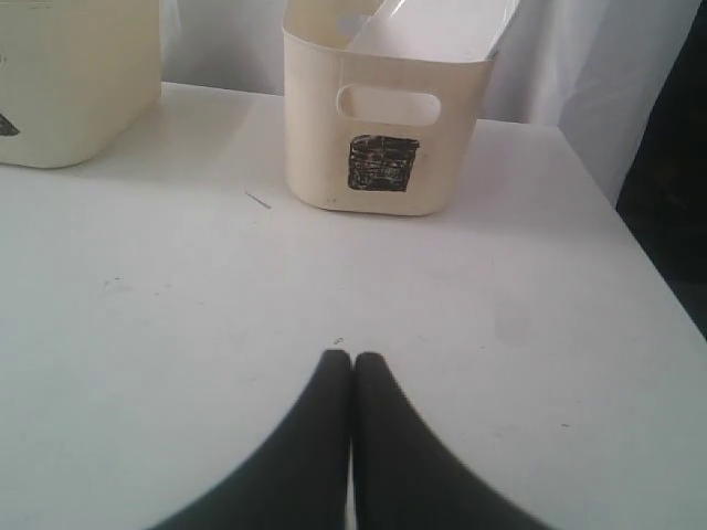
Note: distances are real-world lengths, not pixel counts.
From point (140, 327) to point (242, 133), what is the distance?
31.8 cm

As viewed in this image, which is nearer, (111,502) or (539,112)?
(111,502)

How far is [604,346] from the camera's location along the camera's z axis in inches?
15.43

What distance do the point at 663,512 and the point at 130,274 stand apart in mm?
361

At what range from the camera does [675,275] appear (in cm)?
163.5

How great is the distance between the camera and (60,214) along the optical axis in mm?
470

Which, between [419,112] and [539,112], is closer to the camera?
[419,112]

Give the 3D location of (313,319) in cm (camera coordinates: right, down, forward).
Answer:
(-2.3, 4.7, 38.7)

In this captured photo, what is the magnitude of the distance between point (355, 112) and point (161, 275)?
0.632ft

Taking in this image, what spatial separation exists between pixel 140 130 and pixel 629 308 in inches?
19.84

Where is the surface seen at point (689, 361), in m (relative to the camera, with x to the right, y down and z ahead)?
(0.233, 0.074, 0.387)

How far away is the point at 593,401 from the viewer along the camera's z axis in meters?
0.350

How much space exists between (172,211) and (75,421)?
218mm

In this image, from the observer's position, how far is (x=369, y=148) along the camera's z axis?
0.457 meters

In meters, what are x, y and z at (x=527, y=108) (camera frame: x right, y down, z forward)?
(0.257, -0.203, 0.803)

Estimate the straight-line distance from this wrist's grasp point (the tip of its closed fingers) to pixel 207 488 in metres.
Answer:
0.196

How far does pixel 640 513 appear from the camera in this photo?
0.292 metres

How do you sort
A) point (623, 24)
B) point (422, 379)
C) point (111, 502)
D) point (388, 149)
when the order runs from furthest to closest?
1. point (623, 24)
2. point (388, 149)
3. point (422, 379)
4. point (111, 502)

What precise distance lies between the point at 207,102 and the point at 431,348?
1.527ft

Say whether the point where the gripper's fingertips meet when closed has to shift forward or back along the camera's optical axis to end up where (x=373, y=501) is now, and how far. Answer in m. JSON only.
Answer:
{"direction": "back", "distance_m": 0.050}

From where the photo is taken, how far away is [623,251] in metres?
0.495

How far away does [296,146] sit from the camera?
480mm

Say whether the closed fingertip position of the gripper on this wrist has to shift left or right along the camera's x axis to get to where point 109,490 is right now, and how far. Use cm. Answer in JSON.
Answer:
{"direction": "left", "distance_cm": 11.6}

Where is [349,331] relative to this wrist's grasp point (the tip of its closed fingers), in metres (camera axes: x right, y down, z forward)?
(0.000, 0.021, 0.261)

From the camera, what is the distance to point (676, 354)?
392 millimetres

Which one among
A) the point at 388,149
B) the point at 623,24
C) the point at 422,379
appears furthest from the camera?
the point at 623,24

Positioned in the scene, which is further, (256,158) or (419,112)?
(256,158)
